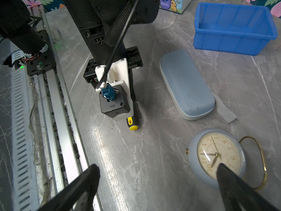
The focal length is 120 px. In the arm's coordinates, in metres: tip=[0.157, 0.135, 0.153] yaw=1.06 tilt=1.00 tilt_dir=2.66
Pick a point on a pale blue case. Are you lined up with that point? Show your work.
Pale blue case: at (185, 84)
Going straight down, the gripper lands at: (156, 172)
Error right in the picture: about 0.066 m
Error up in the picture: about 0.158 m
Picture right, in the arm's axes = (cos(yaw), sin(yaw)) = (cos(1.06), sin(1.06)) = (0.489, 0.872)
Picture up, in the arm's axes = (-sin(yaw), cos(yaw)) = (-0.872, 0.489)
Move = error right * picture right + error up * picture up = 0.066 * (0.489, 0.872) + 0.158 * (-0.872, 0.489) = (-0.106, 0.135) m
New position = tip + move = (0.157, 0.135) + (-0.106, 0.135) = (0.051, 0.270) m
Length of the move = sqrt((-0.106)^2 + 0.135^2) = 0.172 m
Lined up (within 0.02 m)? 0.172 >= 0.02, so no
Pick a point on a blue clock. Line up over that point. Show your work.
Blue clock: at (217, 155)
Going straight down, the gripper lands at: (156, 172)
Error right in the picture: about 0.094 m
Error up in the picture: about 0.021 m
Picture right, in the arm's axes = (cos(yaw), sin(yaw)) = (cos(1.06), sin(1.06)) = (0.489, 0.872)
Picture up, in the arm's axes = (-sin(yaw), cos(yaw)) = (-0.872, 0.489)
Move = error right * picture right + error up * picture up = 0.094 * (0.489, 0.872) + 0.021 * (-0.872, 0.489) = (0.028, 0.092) m
New position = tip + move = (0.157, 0.135) + (0.028, 0.092) = (0.185, 0.227) m
Length of the move = sqrt(0.028^2 + 0.092^2) = 0.096 m
Already lined up (within 0.02 m)? 0.096 >= 0.02, so no
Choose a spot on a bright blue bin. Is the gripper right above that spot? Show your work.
Bright blue bin: at (235, 41)
Going straight down, the gripper lands at: (156, 172)
Error right in the picture: about 0.216 m
Error up in the picture: about 0.286 m
Picture right, in the arm's axes = (cos(yaw), sin(yaw)) = (cos(1.06), sin(1.06)) = (0.489, 0.872)
Picture up, in the arm's axes = (-sin(yaw), cos(yaw)) = (-0.872, 0.489)
Move = error right * picture right + error up * picture up = 0.216 * (0.489, 0.872) + 0.286 * (-0.872, 0.489) = (-0.144, 0.328) m
New position = tip + move = (0.157, 0.135) + (-0.144, 0.328) = (0.013, 0.463) m
Length of the move = sqrt((-0.144)^2 + 0.328^2) = 0.358 m
Lined up (within 0.02 m)? 0.358 >= 0.02, so no
